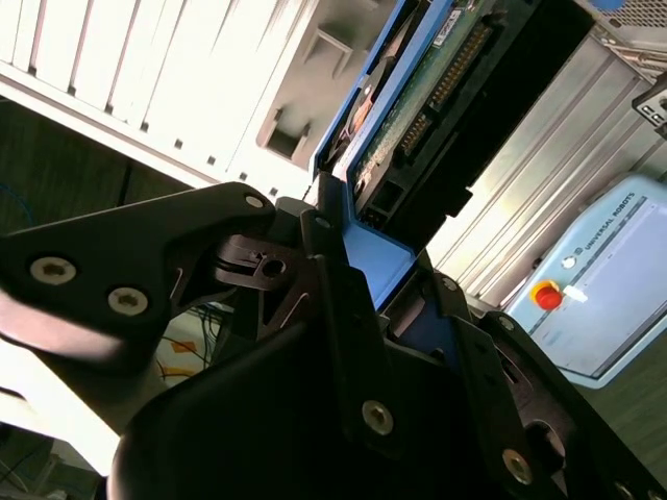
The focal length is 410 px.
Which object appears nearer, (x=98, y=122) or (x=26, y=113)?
(x=98, y=122)

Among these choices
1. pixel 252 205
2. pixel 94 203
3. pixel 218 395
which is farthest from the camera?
pixel 94 203

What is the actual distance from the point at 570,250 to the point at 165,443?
1.766ft

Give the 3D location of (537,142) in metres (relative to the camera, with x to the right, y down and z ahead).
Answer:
(0.233, -0.120, 0.466)

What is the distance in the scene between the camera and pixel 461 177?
122 mm

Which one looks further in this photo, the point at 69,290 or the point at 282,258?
the point at 282,258

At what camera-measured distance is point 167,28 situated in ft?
1.332

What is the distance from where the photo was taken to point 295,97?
432 millimetres

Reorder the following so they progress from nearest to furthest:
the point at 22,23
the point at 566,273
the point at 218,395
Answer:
the point at 218,395 < the point at 22,23 < the point at 566,273

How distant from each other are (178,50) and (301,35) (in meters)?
0.126

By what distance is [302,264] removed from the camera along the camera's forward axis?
103 millimetres

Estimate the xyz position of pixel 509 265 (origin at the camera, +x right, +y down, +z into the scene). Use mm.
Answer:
(237, 24, 551)

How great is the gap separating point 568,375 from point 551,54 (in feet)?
2.063

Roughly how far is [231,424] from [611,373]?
28.45 inches

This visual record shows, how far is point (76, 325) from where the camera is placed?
0.207 feet

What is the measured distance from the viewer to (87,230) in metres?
0.078

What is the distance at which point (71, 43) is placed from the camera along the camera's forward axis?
1.353 feet

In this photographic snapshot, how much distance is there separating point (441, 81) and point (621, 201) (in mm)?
458

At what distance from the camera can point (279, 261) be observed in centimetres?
11.4

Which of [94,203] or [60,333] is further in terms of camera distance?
[94,203]

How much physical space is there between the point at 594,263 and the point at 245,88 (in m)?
0.464

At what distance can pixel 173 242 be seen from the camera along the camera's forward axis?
86 millimetres

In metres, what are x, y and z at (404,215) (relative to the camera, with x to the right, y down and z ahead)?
(0.023, -0.010, 0.130)
